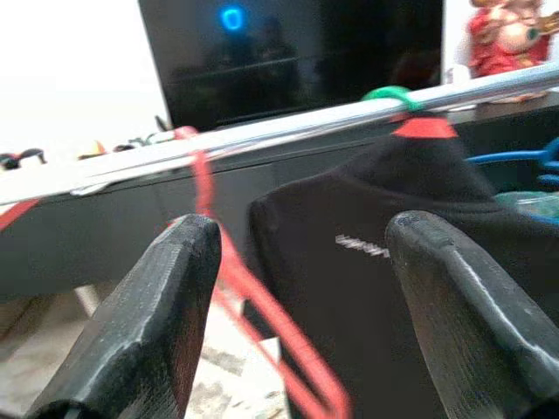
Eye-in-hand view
For this image, determine the depth of the spot at pixel [231, 382]. I need it in cm. Digits only.

102.8

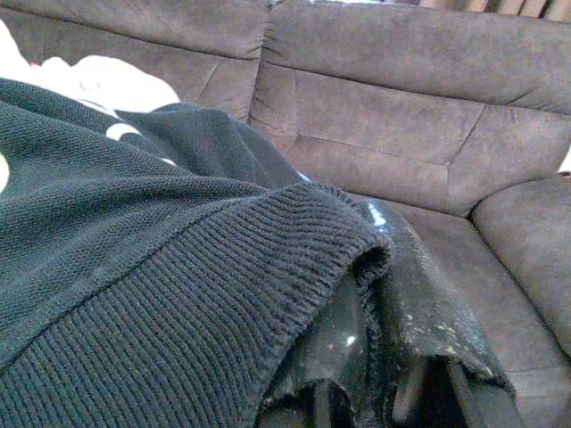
For this image, determine the depth of the knitted cloth at [179, 293]. I need it in cm. Digits only.

7.0

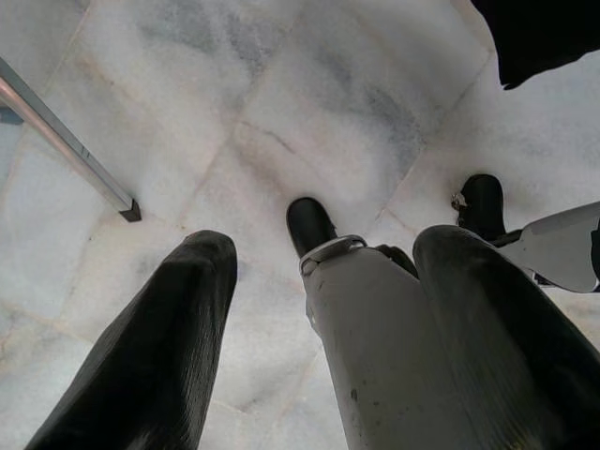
For this image, determine the depth of the spot at pixel [255, 340]. I need it in cm. Digits only.

65.5

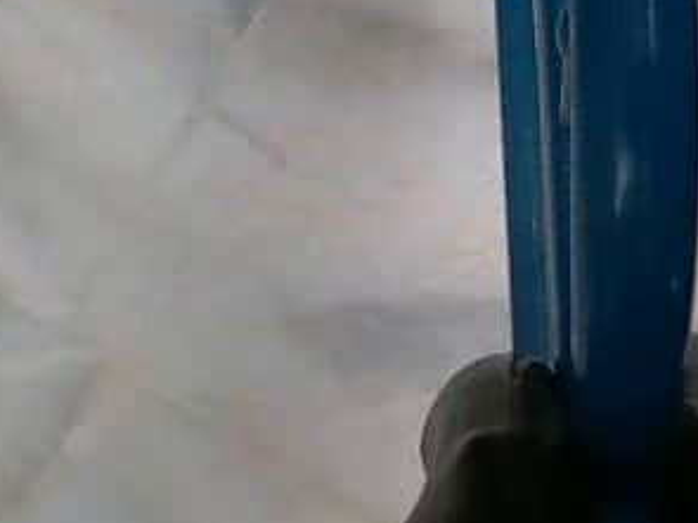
For this image, determine the depth of the spot at pixel [306, 287]. I need it in cm. Digits only.

68.0

